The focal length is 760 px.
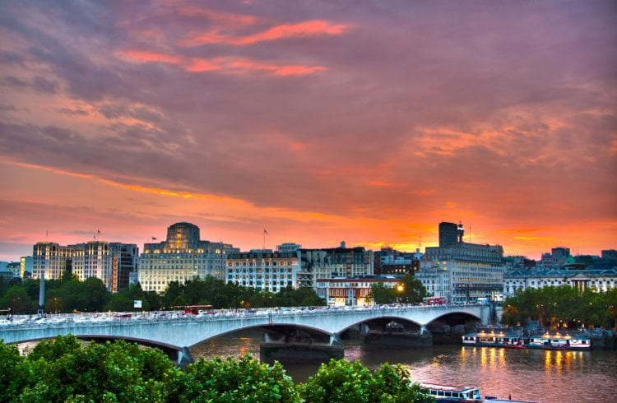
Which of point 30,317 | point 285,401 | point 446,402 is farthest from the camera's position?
point 30,317

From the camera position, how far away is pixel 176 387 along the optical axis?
3334 cm

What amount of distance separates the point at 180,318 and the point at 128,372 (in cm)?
4169

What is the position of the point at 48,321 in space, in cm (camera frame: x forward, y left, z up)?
(6519, 2238, -1039)

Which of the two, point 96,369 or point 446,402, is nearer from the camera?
point 96,369

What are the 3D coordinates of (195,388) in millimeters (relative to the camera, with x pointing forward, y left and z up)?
(32625, 4881, -8076)

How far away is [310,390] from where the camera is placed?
33.6m

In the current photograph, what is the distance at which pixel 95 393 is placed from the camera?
33.6m

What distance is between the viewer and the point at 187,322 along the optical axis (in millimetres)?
76750

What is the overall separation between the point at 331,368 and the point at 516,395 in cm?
4297

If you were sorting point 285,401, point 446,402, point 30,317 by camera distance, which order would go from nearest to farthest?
point 285,401, point 446,402, point 30,317

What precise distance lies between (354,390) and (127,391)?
1016 centimetres

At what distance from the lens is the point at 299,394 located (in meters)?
33.8

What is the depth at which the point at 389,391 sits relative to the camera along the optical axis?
3434 cm

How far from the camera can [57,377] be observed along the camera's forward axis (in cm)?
3466

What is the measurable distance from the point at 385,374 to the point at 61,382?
14.9 m

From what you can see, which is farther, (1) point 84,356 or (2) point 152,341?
(2) point 152,341

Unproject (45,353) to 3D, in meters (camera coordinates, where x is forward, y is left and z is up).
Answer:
(43.06, 14.97, -8.64)

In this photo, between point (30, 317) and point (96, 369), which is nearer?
point (96, 369)

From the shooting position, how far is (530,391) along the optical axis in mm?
73438

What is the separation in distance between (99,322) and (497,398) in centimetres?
3572

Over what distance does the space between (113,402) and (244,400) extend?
5.62m

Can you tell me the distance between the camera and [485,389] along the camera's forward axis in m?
75.9
